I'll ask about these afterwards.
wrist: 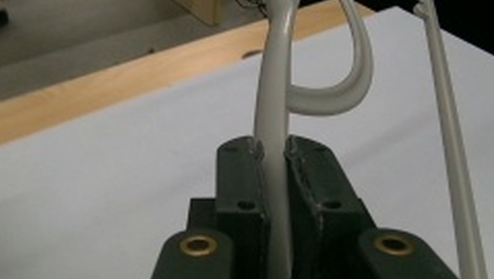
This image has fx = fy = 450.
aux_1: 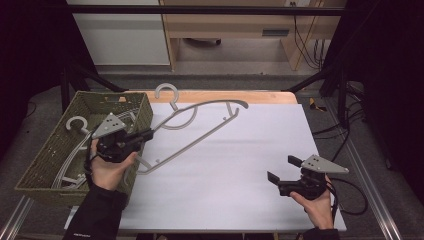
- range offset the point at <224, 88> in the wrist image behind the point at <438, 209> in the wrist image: 11cm.
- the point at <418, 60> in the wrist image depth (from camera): 58cm.
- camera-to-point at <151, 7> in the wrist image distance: 192cm.
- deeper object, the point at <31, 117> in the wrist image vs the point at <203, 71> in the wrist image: The point at <203, 71> in the wrist image.
